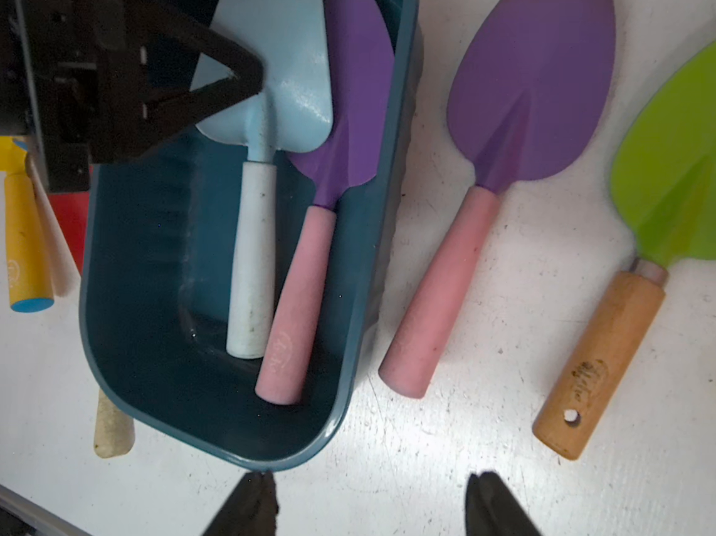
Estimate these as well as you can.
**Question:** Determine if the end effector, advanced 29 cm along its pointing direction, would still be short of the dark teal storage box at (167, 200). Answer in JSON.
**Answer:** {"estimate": false}

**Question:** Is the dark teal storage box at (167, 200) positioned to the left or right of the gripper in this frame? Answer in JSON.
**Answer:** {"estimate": "left"}

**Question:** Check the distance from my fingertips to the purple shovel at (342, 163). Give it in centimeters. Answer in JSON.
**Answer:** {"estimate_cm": 18.0}

